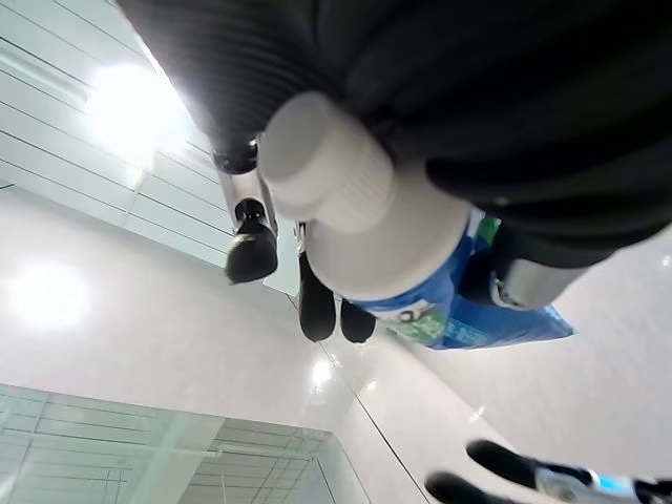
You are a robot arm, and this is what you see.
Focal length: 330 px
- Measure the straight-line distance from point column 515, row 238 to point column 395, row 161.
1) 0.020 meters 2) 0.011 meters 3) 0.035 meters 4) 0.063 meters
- 3
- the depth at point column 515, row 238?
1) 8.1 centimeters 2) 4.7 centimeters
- 1
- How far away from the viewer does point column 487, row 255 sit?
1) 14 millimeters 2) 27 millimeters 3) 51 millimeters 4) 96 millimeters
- 4
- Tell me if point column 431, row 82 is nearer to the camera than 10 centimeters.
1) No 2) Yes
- 2
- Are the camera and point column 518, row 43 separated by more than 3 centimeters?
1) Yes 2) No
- 1
